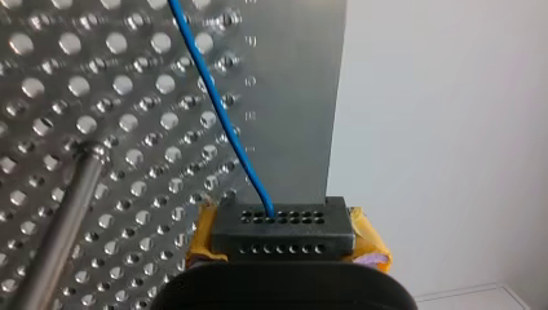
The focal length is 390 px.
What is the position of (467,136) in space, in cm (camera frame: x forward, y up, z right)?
(109.7, 8.3, 53.8)

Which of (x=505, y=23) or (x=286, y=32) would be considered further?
(x=505, y=23)

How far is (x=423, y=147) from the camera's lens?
42.66 inches

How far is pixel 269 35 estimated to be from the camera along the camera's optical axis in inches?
7.77

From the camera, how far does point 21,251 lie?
0.736ft

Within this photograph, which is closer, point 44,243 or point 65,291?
point 44,243

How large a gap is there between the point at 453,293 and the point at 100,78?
1520mm

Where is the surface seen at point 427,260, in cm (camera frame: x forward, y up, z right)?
(133.2, -32.2, 51.6)

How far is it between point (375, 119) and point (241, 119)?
2.742 ft

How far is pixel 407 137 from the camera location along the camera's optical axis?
3.454 feet

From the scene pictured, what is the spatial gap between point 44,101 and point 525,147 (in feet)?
4.304

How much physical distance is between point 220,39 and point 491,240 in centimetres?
143.7

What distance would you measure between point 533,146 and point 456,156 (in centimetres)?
26.2

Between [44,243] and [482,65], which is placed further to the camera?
[482,65]

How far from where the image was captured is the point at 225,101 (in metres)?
0.208

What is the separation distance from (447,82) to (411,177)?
0.289 metres

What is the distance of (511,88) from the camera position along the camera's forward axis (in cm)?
104.6

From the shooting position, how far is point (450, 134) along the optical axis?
3.545ft

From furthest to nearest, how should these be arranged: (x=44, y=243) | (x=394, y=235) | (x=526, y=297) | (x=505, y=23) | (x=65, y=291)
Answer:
(x=526, y=297), (x=394, y=235), (x=505, y=23), (x=65, y=291), (x=44, y=243)

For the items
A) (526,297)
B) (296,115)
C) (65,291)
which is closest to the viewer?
(296,115)

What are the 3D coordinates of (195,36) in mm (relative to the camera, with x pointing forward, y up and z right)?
(190, 63, -39)

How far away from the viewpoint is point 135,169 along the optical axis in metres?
0.216

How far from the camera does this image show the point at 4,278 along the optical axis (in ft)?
0.755
